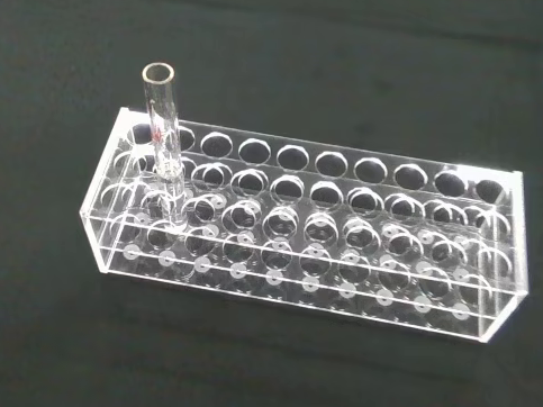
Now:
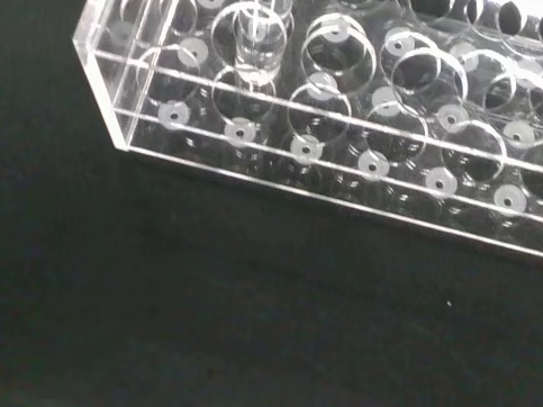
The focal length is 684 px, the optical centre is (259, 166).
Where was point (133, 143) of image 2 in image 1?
[110, 267]
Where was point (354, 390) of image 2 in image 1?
[230, 389]
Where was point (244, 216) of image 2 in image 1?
[171, 302]
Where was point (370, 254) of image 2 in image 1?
[239, 318]
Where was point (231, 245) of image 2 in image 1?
[163, 318]
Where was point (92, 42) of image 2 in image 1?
[88, 212]
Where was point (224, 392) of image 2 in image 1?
[160, 395]
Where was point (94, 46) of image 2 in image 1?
[89, 214]
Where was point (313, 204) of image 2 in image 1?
[208, 293]
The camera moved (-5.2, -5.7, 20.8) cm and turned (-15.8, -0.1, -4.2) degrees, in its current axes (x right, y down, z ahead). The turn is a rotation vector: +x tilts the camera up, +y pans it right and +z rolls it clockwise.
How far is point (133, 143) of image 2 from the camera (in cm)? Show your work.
In image 1: (110, 267)
Lens distortion: small
Corrected for the turn = (110, 267) rotated by (15.8, 0.1, 4.2) degrees = (111, 66)
Parallax in y = 66 - 143 = -77 px
Pixels from centre = 66 - 166 = -100 px
Depth = (focal length × move down - pixels from centre × move ahead) / parallax = (684 × (-5.7) - (-100) × 20.8) / (-77) = (-3898.8 - (-2080)) / (-77) = -1818.8 / (-77) = 23.6 cm
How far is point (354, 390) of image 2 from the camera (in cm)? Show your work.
In image 1: (230, 389)
Lens distortion: small
Corrected for the turn = (230, 389) rotated by (15.8, 0.1, 4.2) degrees = (224, 191)
Parallax in y = 191 - 390 = -199 px
Pixels from centre = 191 - 166 = 25 px
Depth = (focal length × move down - pixels from centre × move ahead) / parallax = (684 × (-5.7) - 25 × 20.8) / (-199) = (-3898.8 - 520) / (-199) = -4418.8 / (-199) = 22.2 cm
